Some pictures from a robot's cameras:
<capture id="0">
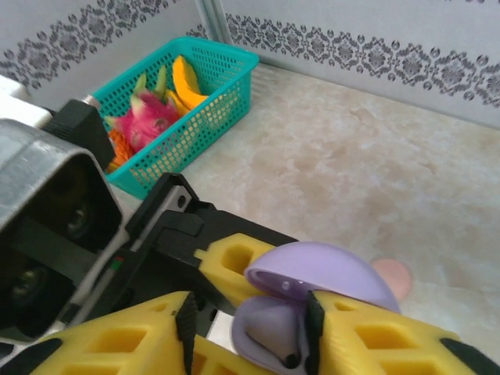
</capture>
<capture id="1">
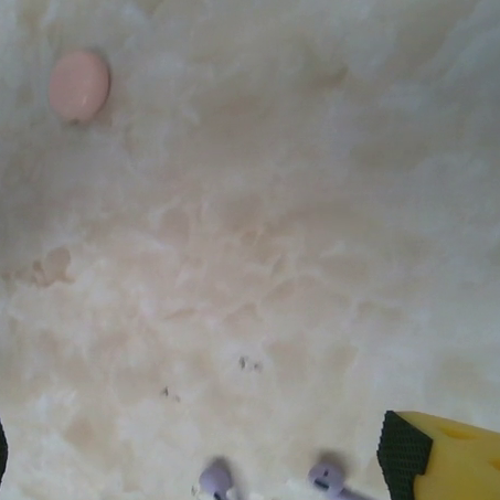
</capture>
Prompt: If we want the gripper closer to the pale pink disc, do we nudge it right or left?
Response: left

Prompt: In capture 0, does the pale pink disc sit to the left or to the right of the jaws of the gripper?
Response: right

